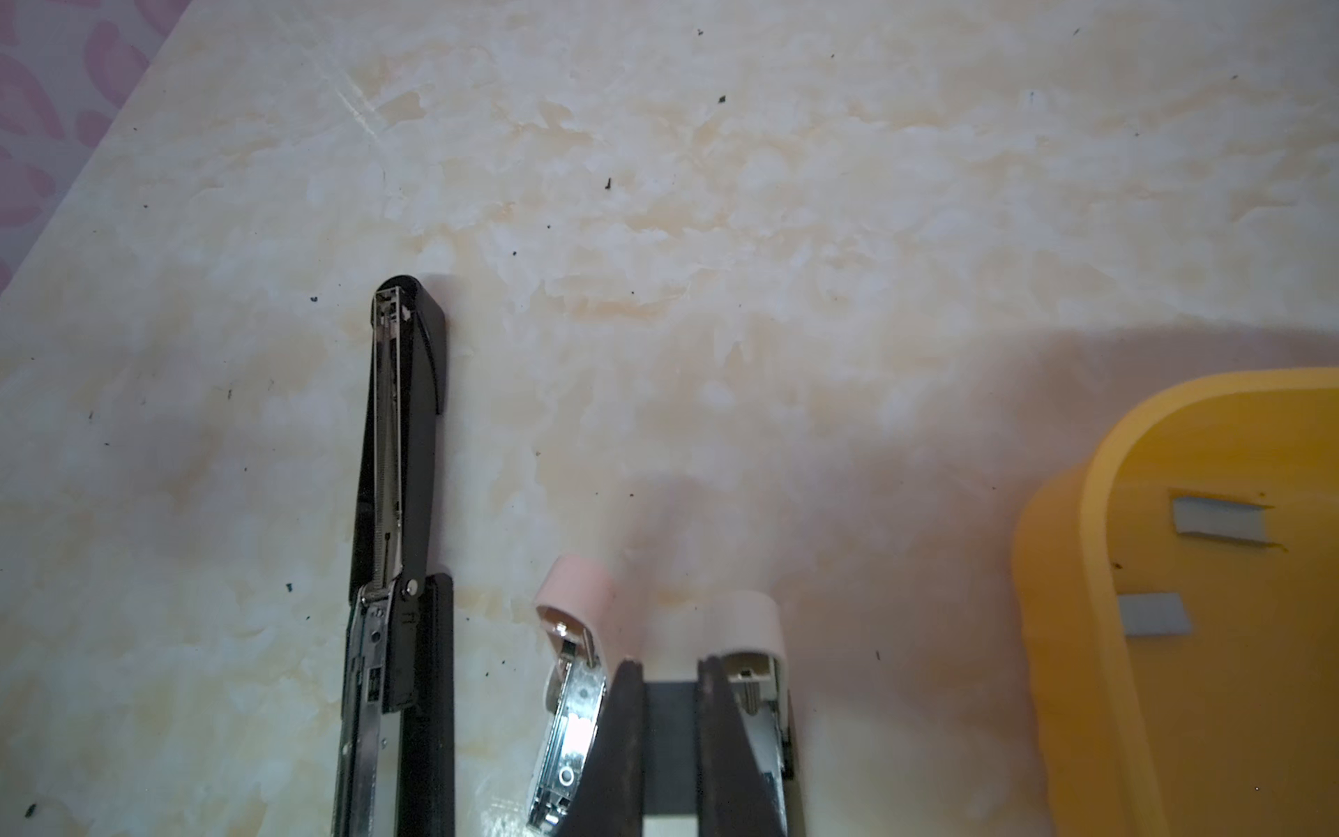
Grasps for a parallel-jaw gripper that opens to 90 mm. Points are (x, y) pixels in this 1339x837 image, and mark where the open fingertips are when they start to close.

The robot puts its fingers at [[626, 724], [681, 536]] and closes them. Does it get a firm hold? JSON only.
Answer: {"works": false, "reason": "slips"}

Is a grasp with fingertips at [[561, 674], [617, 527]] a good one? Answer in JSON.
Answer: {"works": true}

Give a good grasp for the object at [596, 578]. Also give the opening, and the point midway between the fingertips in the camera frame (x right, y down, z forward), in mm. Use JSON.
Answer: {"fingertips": [[594, 523], [599, 700]], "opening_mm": 52, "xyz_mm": [-23, 59, 158]}

